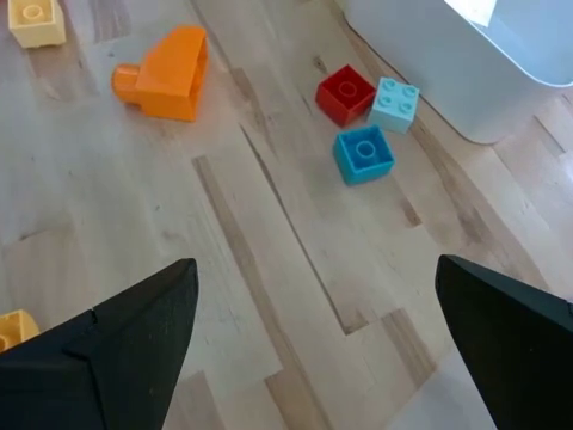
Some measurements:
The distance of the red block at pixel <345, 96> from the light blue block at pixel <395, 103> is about 3.8 cm.
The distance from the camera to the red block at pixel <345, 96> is 28.5 cm.
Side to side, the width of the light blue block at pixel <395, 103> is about 3.1 cm.
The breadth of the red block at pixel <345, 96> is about 3.7 cm.
